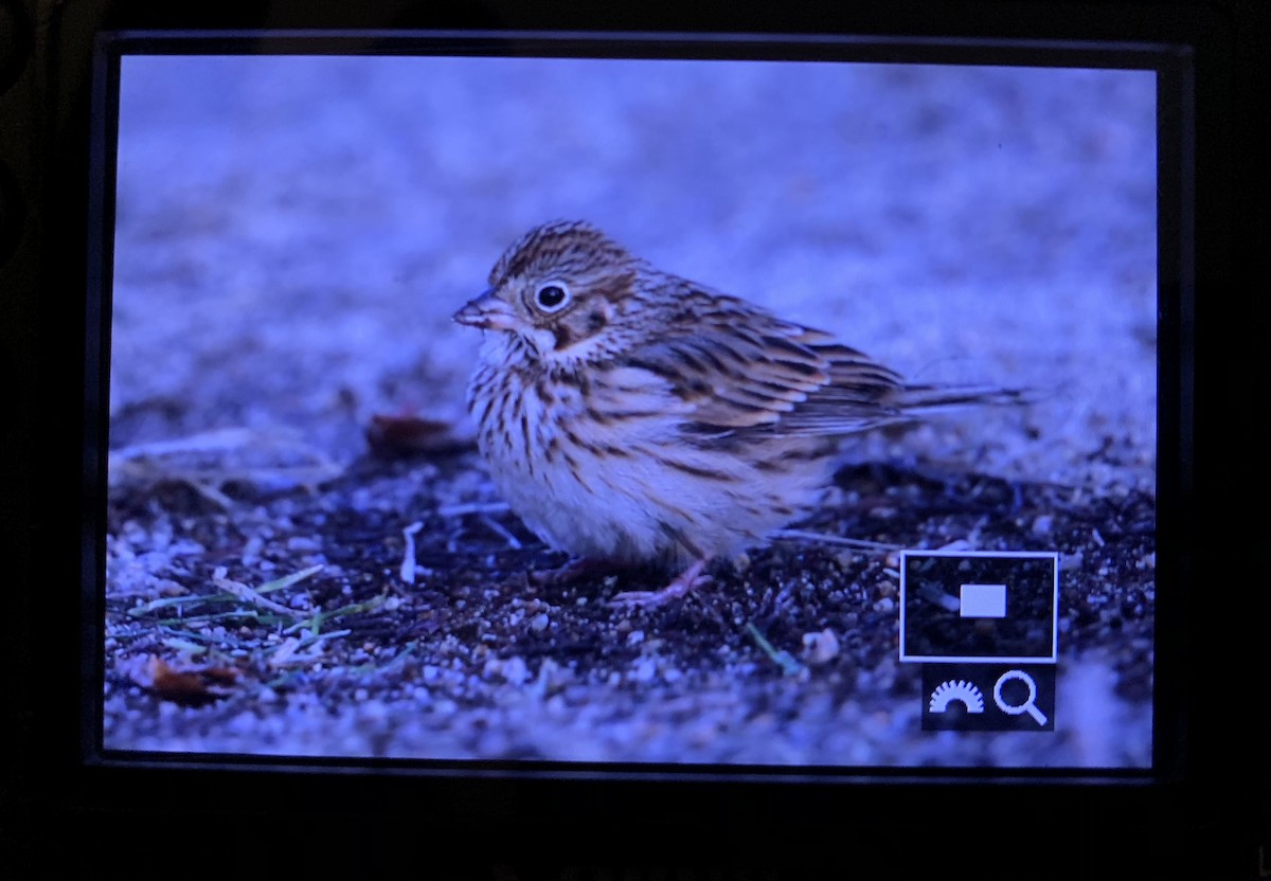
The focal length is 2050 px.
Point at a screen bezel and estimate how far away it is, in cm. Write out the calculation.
Location: (663, 48)
Edges: (91, 329), (1189, 268)
Span in pixels = sqrt((1189 - 91)^2 + (329 - 268)^2) = 1100 px
Physical span ≈ 6.9 cm
Distance from the camera = focal length * physical span / span in pixels = 2050 * 6.9 / 1100 = 12.9 cm
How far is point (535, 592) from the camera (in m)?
0.129
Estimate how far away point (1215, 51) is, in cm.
12.8
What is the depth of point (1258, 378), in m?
0.128
